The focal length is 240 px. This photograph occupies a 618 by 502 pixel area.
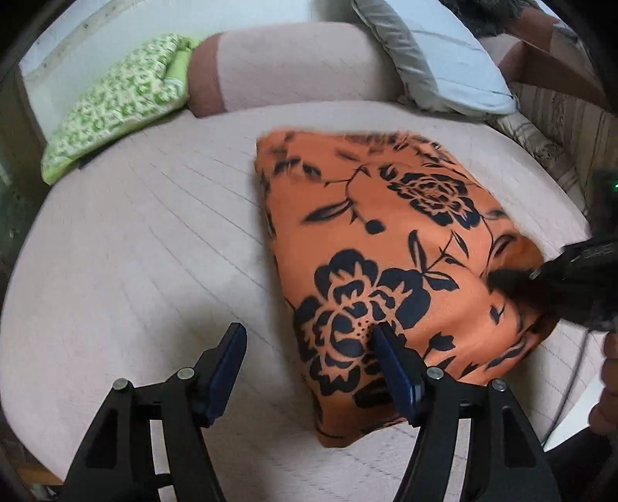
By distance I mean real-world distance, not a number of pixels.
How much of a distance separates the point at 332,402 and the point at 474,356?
85 millimetres

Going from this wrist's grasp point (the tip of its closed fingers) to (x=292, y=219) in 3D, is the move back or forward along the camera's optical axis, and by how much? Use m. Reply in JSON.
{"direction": "forward", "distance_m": 0.027}

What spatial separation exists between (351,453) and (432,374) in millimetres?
118

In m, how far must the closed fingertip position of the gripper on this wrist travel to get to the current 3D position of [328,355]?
0.025

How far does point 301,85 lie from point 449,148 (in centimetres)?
35.5

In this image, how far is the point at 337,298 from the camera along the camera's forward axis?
123 millimetres

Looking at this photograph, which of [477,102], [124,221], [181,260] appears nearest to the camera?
[181,260]

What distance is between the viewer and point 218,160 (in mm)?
307

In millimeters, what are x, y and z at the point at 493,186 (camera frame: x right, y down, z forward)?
(294, -120, 275)

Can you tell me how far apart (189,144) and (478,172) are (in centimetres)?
50.3

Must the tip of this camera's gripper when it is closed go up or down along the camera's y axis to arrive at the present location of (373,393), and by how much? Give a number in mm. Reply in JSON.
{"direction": "down", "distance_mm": 30}

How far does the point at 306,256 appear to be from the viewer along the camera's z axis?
0.140 metres

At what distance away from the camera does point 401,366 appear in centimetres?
7.7

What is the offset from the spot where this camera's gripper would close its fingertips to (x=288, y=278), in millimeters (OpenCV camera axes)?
(-12, -24, 10)

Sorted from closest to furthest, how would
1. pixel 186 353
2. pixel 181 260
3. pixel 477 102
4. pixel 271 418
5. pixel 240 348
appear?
pixel 240 348, pixel 271 418, pixel 186 353, pixel 181 260, pixel 477 102

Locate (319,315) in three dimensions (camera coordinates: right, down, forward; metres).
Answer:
(0.005, 0.029, 0.122)

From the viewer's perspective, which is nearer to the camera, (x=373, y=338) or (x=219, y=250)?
(x=373, y=338)

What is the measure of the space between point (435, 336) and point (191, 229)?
24.9cm

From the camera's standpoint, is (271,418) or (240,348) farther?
(271,418)

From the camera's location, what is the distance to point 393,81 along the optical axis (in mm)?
417

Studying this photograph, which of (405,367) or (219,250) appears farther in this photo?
(219,250)

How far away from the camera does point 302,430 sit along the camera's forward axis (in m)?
0.137

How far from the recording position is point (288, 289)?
0.139m

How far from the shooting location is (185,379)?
0.066 meters

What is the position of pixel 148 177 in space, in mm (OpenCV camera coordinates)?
(-266, -139, 302)

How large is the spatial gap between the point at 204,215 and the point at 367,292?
207 mm

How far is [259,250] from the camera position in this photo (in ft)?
0.716
